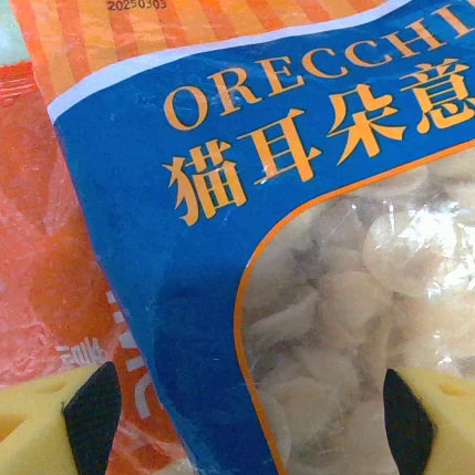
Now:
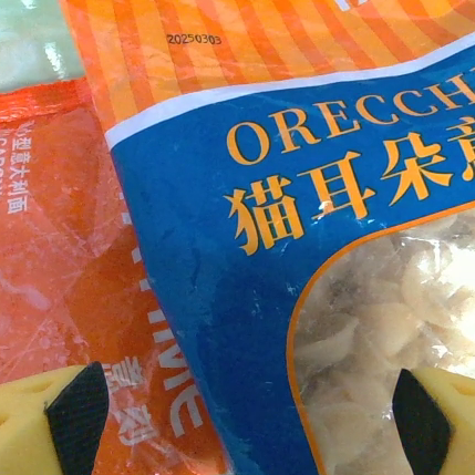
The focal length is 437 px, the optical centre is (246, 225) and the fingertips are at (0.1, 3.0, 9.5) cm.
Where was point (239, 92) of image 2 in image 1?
[178, 55]
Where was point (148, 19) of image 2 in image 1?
out of view
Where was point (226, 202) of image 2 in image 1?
[165, 171]
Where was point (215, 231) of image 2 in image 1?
[155, 203]
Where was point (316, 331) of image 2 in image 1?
[266, 304]
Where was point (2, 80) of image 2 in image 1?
out of view
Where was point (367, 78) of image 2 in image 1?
[318, 31]
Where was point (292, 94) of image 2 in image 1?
[235, 53]
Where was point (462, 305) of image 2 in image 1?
[423, 270]
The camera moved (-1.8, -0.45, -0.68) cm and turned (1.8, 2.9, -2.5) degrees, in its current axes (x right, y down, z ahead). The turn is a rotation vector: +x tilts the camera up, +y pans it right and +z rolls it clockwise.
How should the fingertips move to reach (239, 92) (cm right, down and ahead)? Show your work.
Same point in image 1: (178, 55)
Lens distortion: small
Without the rotation = (178, 55) rotated by (-1.8, -2.9, 2.5) degrees = (163, 66)
Shift in x = 163 - 239 = -76 px
Pixels from centre = 163 - 246 = -83 px
Depth = (focal length × move right - pixels from centre × move ahead) / shift = (437 × (-1.8) - (-83) × (-0.68)) / (-76) = (-786.6 - 56.44) / (-76) = -843.04 / (-76) = 11.1 cm
Right of the camera = (x - centre x) × depth / focal length = (239 - 246) × 11.1 / 437 = -0.2 cm
Down from the camera = (y - centre y) × depth / focal length = (92 - 225) × 11.1 / 437 = -3.4 cm
From the fingertips = (right, down, depth) - fingertips = (-0.2, -3.4, 11.1) - (0.1, 3.0, 9.5) = (-0.3, -6.4, 1.6) cm
Between the fingers? no
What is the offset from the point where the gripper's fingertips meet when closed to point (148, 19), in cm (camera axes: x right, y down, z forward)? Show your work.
Same point in image 1: out of view, so can't triangulate
Depth ≈ 12.6 cm
Right of the camera = (x - centre x) × depth / focal length = (148 - 246) × 12.6 / 437 = -2.8 cm
Down from the camera = (y - centre y) × depth / focal length = (19 - 225) × 12.6 / 437 = -5.9 cm
From the fingertips = (right, down, depth) - fingertips = (-2.8, -5.9, 12.6) - (0.1, 3.0, 9.5) = (-2.9, -8.9, 3.1) cm
Between the fingers? no
